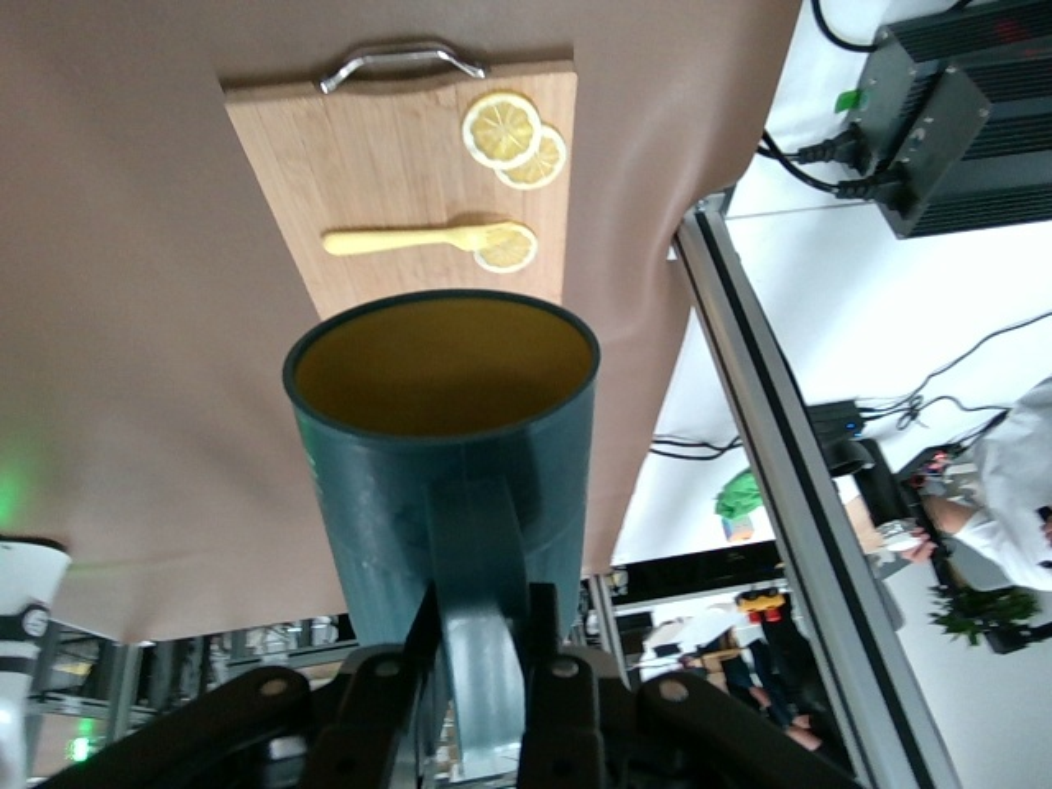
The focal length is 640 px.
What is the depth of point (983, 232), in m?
0.704
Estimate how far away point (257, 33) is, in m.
0.396
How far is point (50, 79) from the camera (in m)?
0.401
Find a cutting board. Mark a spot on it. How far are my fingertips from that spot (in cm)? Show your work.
Where the fingertips would meet: at (491, 642), depth ≈ 16.4 cm
Cutting board: at (370, 155), depth ≈ 46.5 cm
Ahead = object depth - fingertip depth = 46.5 - 16.4 = 30.1 cm
Right of the fingertips ≈ -10.7 cm
Down from the fingertips ≈ -24.2 cm
Straight-line distance = √(ahead² + right² + down²) = √(30.1² + (-10.7)² + (-24.2)²) = 40.1 cm
